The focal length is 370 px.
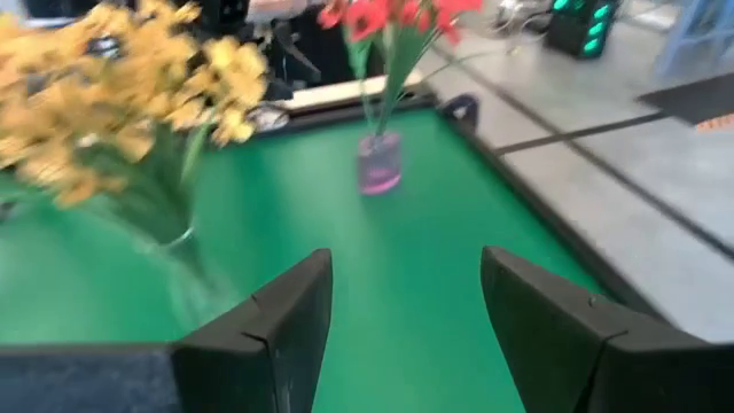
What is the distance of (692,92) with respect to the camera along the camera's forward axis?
2.434m

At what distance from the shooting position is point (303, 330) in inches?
2.95

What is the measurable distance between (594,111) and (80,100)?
2.761 metres

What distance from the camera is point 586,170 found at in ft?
6.272

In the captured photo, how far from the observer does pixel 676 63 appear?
277.9 cm

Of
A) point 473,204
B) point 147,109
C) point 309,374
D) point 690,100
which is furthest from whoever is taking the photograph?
point 690,100

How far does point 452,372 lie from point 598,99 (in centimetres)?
274.8

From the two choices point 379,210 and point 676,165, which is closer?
point 379,210

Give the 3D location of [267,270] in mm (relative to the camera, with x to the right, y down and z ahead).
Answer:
(-115, 78, 440)

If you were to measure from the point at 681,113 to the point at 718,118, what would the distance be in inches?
6.74

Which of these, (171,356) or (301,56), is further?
(301,56)

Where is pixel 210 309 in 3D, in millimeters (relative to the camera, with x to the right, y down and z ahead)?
(-144, 97, 344)

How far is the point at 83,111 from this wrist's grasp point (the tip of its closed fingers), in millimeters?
192

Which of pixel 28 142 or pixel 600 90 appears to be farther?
pixel 600 90

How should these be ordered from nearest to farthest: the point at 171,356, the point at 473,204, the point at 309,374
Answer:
the point at 171,356 → the point at 309,374 → the point at 473,204

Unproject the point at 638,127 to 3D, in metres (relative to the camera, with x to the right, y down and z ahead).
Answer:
(1.615, -0.451, 2.179)

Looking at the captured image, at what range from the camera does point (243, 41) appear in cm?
40.8

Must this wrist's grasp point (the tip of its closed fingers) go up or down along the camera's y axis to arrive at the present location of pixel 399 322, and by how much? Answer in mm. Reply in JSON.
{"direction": "down", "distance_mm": 100}

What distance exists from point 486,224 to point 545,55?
3260 mm

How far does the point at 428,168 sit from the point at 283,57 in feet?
0.865

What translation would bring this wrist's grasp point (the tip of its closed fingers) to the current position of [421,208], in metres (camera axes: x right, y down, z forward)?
(0.066, -0.013, 0.395)

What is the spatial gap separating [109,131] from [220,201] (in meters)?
0.355

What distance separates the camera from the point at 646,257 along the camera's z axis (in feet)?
4.798

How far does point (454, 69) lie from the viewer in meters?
3.110

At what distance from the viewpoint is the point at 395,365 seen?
340mm

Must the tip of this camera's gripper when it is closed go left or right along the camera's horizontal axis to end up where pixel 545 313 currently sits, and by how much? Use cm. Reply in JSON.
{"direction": "right", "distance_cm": 2.5}

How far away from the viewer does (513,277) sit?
0.278 feet
